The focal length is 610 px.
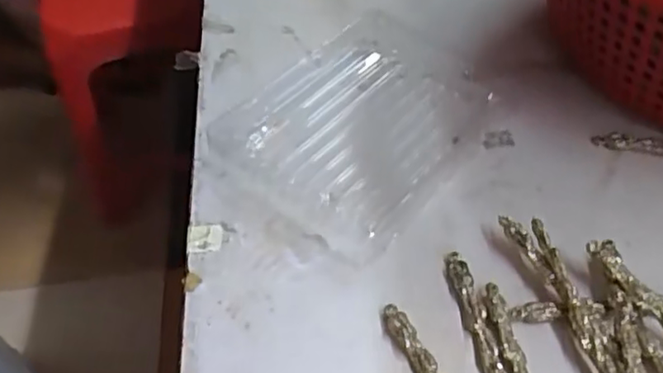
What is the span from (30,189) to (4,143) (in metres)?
0.113

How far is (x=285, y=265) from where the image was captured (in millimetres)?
373

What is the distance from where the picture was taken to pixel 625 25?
362 mm

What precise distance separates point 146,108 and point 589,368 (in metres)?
1.148

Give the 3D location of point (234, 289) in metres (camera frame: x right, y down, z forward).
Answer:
(-0.055, 0.059, 0.363)

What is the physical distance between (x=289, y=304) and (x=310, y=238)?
4.5cm

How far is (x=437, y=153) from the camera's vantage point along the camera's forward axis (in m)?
0.419

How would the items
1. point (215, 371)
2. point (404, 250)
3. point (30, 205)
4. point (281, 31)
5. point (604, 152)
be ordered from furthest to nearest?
point (30, 205)
point (281, 31)
point (604, 152)
point (404, 250)
point (215, 371)

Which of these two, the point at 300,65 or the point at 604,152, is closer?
the point at 604,152

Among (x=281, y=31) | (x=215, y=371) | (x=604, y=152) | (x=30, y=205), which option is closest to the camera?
(x=215, y=371)

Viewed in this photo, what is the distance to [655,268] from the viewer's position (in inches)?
14.07

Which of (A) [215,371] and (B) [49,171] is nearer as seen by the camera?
(A) [215,371]

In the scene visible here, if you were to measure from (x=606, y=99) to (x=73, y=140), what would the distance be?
1.204 metres

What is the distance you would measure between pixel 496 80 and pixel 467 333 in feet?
0.696

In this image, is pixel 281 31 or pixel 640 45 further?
pixel 281 31

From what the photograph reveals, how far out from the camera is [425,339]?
33.0cm

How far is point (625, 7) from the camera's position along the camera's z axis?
0.356m

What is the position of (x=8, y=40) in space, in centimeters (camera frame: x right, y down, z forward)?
(-75.8, -34.8, 151.3)

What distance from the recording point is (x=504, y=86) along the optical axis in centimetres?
45.6

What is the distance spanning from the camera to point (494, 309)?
0.333 metres

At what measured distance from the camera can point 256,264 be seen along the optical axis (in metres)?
0.374

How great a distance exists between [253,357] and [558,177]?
0.227m

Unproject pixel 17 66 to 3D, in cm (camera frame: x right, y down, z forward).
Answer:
(-72.7, -28.2, 149.3)
